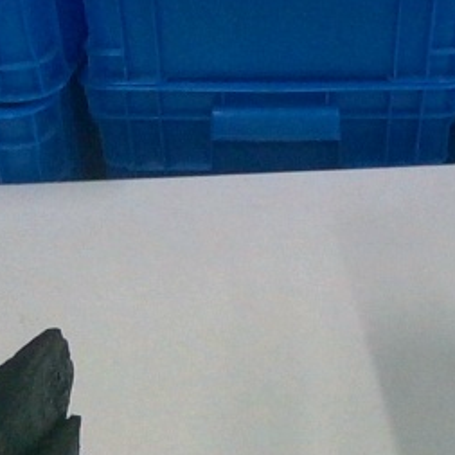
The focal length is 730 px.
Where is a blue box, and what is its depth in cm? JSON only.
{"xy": [211, 128], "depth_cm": 57.9}
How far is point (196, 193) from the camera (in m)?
0.535
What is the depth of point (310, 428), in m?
0.350
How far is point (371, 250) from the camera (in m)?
0.474
